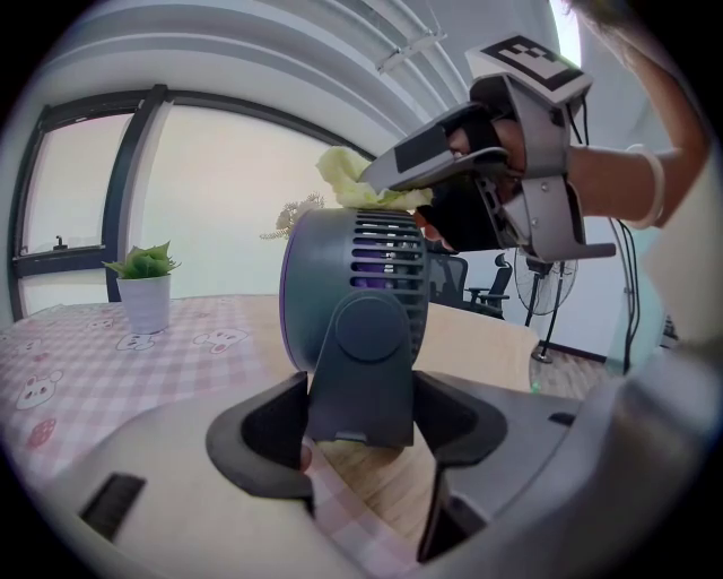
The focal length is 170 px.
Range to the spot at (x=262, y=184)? 81.2 centimeters.
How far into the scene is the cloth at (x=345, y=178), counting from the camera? 12.1 centimeters.
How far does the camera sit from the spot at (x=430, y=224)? 13.7 centimeters.
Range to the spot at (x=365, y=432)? 8.5 centimeters.
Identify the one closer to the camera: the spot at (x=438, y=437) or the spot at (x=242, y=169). The spot at (x=438, y=437).
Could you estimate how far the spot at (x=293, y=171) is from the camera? 90.7 centimeters.
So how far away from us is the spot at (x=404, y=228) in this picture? 9.6 centimeters.
